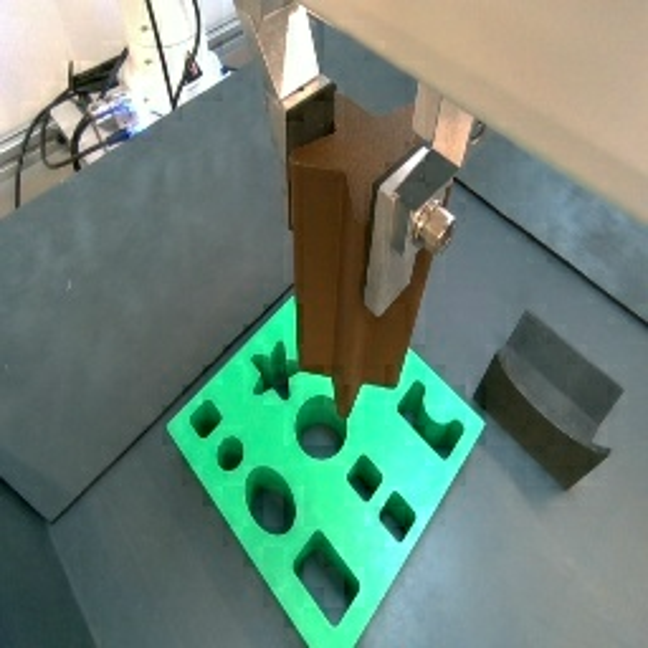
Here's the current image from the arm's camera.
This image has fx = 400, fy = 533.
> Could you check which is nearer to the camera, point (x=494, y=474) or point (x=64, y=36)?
point (x=494, y=474)
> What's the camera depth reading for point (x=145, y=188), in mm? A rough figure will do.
418 mm
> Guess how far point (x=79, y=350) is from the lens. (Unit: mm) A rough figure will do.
395 mm
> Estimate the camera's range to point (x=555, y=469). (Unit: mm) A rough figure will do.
423 mm
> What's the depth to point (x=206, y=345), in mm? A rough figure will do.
479 mm
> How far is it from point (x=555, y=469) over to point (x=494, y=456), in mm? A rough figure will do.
61 mm
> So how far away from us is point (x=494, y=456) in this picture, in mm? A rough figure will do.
440 mm
